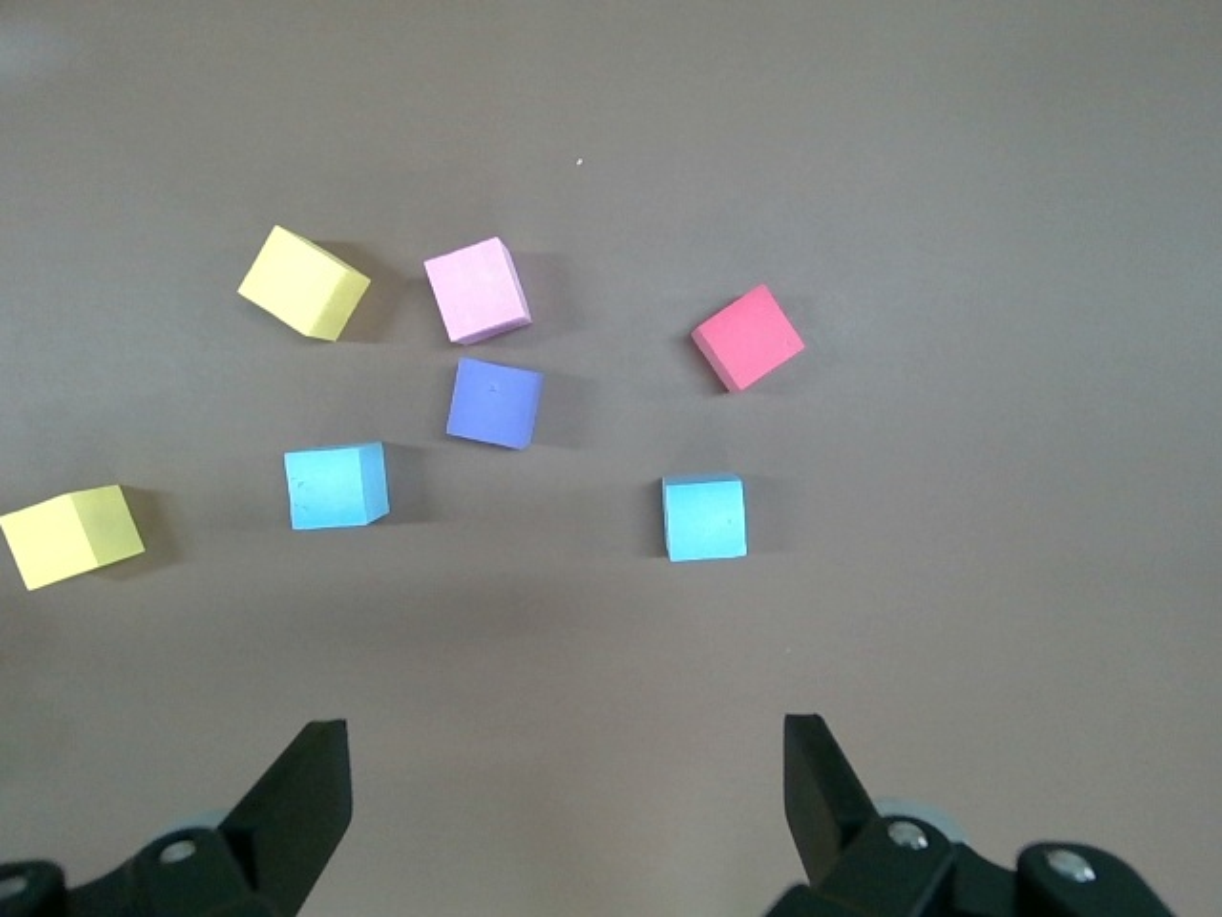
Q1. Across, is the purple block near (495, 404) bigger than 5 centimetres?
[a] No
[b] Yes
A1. b

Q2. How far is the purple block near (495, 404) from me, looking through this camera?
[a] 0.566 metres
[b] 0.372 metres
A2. a

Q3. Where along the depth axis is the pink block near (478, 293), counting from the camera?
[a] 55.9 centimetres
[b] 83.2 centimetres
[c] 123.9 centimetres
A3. a

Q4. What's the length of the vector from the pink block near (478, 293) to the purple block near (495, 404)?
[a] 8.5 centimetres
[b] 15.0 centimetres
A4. a

